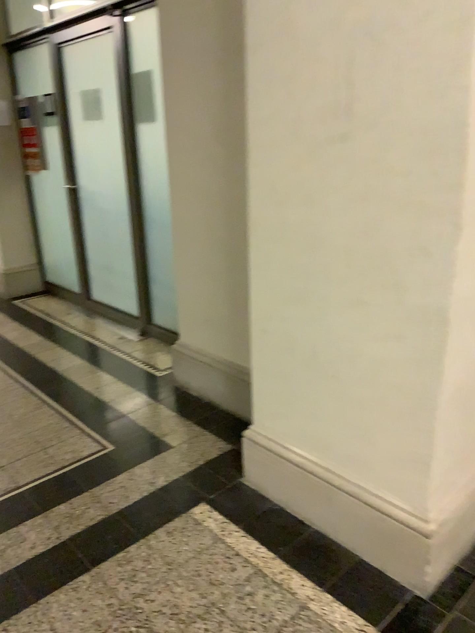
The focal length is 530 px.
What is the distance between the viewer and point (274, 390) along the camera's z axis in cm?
200

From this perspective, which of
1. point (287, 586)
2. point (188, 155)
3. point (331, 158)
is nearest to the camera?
point (331, 158)

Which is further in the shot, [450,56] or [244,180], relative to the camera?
[244,180]

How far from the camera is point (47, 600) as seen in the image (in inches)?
64.6

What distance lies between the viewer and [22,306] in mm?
4578

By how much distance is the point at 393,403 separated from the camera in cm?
161

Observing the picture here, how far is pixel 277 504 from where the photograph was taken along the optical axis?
206cm

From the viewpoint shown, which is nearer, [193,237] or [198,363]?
[193,237]

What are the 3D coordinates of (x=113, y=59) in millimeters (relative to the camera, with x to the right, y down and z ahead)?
(-814, -1662, 3492)

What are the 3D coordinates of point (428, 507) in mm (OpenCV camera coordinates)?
(590, 608, 1620)

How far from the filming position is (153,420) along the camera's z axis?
2.73m

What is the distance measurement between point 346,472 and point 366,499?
0.35 feet

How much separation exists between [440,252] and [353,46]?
597 millimetres

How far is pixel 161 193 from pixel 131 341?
3.50ft

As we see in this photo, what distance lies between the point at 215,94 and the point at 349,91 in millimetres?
1105

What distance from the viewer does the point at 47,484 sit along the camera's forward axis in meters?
2.22

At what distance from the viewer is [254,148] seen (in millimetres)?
1758

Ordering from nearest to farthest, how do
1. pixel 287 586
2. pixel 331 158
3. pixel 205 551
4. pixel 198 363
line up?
pixel 331 158
pixel 287 586
pixel 205 551
pixel 198 363

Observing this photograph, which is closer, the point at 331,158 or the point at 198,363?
the point at 331,158

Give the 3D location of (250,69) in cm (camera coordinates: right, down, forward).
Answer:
(4, -77, 169)

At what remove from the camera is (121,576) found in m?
1.73

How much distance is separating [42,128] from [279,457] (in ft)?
11.3

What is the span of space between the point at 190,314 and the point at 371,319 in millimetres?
1469
